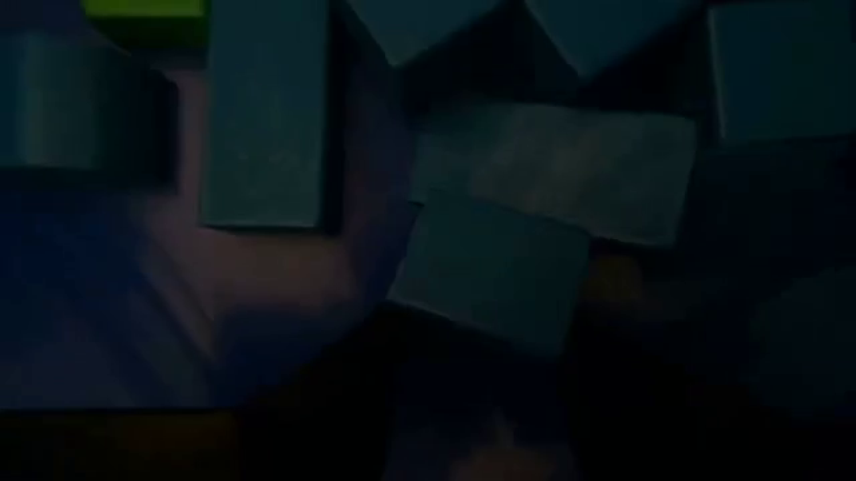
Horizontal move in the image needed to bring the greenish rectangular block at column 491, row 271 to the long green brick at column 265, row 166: left.
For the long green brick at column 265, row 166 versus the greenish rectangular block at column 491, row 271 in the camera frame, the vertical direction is up.
